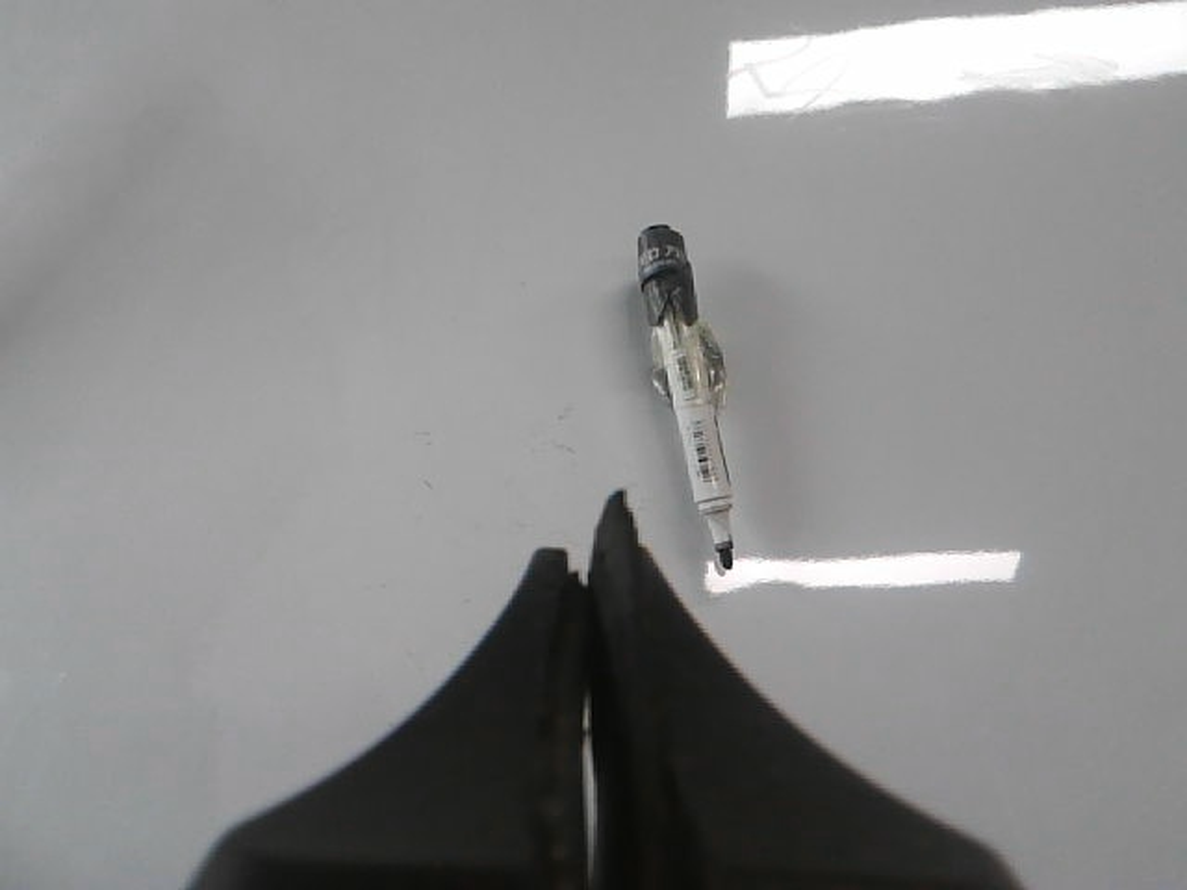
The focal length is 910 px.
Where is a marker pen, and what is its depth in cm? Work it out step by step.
Pixel: (687, 390)
Edges: (667, 225), (718, 568)
Size in pixels = √((718 − 667)² + (568 − 225)²) = 347 px
Actual size ≈ 13.6 cm
Depth = focal length × actual size / size in pixels = 910 × 13.6 / 347 = 35.7 cm
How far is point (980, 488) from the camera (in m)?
0.354
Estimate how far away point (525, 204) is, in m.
0.397
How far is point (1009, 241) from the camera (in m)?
0.379
